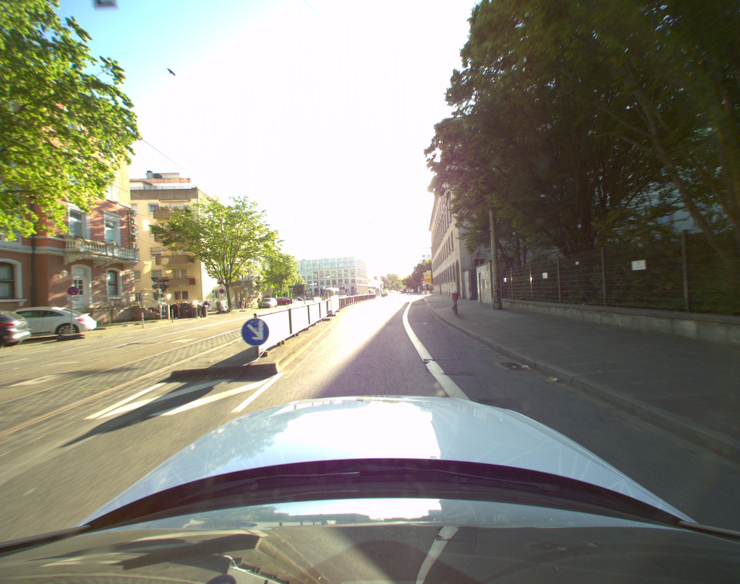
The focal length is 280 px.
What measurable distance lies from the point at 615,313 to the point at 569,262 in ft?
12.2

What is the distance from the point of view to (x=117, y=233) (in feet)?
72.3

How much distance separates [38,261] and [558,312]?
2849 centimetres

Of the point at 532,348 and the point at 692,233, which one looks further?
the point at 692,233

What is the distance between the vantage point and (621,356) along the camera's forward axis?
5.07m

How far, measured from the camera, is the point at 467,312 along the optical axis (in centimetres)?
1505

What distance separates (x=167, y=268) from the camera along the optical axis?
3465 centimetres

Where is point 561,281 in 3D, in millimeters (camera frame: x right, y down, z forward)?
(7748, -368, 11529)

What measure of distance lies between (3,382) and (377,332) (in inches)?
359

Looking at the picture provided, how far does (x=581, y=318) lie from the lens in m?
9.50

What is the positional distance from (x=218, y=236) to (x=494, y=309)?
29925 millimetres

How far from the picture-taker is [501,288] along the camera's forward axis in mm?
18766

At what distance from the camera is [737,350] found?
4811 mm

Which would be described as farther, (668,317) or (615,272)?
(615,272)

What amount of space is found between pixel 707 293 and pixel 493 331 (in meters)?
4.63

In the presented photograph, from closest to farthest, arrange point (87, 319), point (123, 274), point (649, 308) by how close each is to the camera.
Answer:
point (649, 308), point (87, 319), point (123, 274)

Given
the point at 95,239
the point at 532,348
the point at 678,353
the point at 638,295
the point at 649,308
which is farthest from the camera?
the point at 95,239

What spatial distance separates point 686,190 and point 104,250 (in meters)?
30.0

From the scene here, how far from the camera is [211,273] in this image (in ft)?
106

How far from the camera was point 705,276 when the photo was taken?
20.6ft

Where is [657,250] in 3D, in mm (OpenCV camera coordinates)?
(8803, -1230, 8632)

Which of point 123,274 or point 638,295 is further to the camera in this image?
point 123,274

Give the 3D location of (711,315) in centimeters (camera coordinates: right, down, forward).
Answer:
(678, 51, 558)
